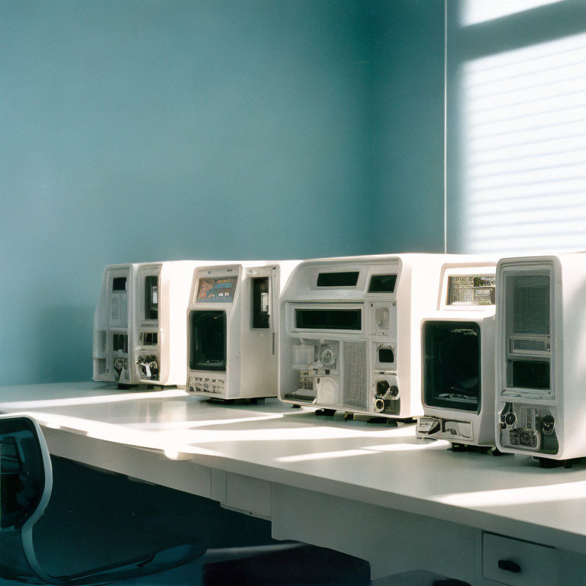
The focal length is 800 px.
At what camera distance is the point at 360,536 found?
196 centimetres

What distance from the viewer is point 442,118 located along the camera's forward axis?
15.7 ft

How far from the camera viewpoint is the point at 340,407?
2.80 m

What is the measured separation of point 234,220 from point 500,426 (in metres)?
2.80

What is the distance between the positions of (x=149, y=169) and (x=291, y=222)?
38.8 inches

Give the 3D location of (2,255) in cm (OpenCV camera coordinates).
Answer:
(-139, -18, 382)

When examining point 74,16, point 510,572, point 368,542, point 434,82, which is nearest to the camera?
point 510,572

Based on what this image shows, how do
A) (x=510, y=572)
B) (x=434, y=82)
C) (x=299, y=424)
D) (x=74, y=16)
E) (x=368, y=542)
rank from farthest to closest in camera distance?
(x=434, y=82) > (x=74, y=16) > (x=299, y=424) > (x=368, y=542) > (x=510, y=572)

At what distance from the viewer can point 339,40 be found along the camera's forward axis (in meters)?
5.13

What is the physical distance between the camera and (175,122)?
439 cm

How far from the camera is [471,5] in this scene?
463 cm

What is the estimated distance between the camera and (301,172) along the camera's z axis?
16.2 feet

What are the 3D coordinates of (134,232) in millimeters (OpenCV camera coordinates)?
(-842, -323, 4242)

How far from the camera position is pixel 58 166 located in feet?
13.1

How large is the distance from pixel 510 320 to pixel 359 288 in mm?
772

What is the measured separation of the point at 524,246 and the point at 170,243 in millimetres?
1928

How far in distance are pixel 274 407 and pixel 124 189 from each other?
1.62 m

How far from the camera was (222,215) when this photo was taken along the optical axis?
4574mm

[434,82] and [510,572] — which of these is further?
[434,82]

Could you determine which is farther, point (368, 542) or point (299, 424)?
point (299, 424)

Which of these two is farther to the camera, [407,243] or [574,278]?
[407,243]

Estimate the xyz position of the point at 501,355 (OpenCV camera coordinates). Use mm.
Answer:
(547, 163, 2092)

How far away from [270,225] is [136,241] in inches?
35.1
